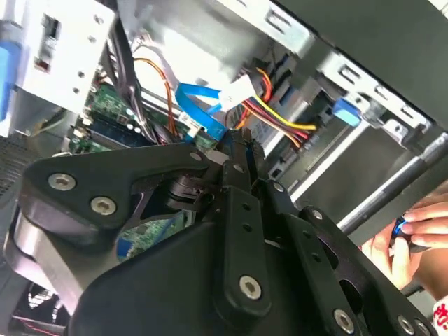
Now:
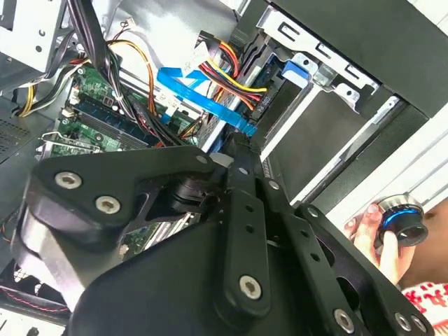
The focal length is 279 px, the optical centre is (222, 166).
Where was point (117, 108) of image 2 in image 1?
[132, 126]
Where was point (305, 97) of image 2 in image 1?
[351, 132]
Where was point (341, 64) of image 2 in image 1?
[397, 104]
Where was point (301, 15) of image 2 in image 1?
[365, 60]
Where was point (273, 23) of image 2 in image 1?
[333, 66]
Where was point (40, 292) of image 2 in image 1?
[58, 318]
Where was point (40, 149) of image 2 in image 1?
hidden
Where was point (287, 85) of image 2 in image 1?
[335, 122]
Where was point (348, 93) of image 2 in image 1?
[397, 128]
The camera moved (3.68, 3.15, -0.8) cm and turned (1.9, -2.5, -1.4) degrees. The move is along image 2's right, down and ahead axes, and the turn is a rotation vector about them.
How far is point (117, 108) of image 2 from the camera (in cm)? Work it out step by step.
Match in image 1: (132, 126)
Lens distortion: small
Without the rotation = (132, 126) rotated by (-1.9, 2.5, 1.4) degrees = (146, 134)
Parallax in x = 146 - 117 = 29 px
Pixels from centre = 146 - 222 = -76 px
Depth = (focal length * move right - pixels from centre * move ahead) / parallax = (279 * 3.68 - (-76) * (-0.8)) / 29 = (1026.72 - 60.8) / 29 = 965.92 / 29 = 33.3 cm
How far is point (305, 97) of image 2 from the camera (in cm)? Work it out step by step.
Match in image 1: (351, 132)
Lens distortion: small
Without the rotation = (351, 132) rotated by (-1.9, 2.5, 1.4) degrees = (366, 144)
Parallax in x = 366 - 305 = 61 px
Pixels from centre = 366 - 222 = 144 px
Depth = (focal length * move right - pixels from centre * move ahead) / parallax = (279 * 3.68 - 144 * (-0.8)) / 61 = (1026.72 - (-115.2)) / 61 = 1141.92 / 61 = 18.7 cm
